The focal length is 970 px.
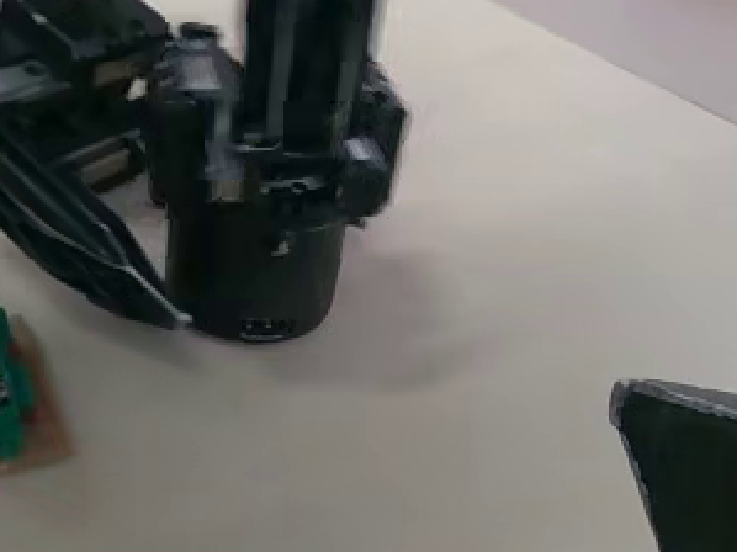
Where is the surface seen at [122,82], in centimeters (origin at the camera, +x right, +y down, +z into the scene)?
(-6.9, -5.4, 26.8)

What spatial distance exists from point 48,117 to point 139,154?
3.4 cm

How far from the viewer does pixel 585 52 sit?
454 mm

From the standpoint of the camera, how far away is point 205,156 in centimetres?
21.7

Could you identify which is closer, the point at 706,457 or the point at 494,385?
the point at 706,457

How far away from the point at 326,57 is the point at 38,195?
0.09 m

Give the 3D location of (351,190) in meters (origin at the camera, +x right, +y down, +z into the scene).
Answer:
(-0.004, -0.019, 0.222)

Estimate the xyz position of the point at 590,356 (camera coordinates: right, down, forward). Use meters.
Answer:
(0.059, 0.022, 0.270)

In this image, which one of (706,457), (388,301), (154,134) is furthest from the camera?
(388,301)

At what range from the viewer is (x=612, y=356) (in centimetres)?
27.1

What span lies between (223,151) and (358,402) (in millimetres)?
71

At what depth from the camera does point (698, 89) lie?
17.19 inches

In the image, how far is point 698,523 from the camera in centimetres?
9.3

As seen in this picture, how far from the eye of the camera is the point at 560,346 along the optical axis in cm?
27.2

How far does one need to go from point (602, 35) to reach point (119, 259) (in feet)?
1.02

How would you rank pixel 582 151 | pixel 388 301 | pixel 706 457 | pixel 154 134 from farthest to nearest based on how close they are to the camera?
pixel 582 151
pixel 388 301
pixel 154 134
pixel 706 457

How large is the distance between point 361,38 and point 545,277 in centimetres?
12.1

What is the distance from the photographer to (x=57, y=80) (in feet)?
0.84

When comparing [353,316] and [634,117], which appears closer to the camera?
[353,316]

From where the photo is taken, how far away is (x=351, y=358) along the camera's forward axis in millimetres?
254

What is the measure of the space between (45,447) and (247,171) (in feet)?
0.25

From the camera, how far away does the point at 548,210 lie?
33.3 centimetres

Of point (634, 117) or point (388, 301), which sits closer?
point (388, 301)
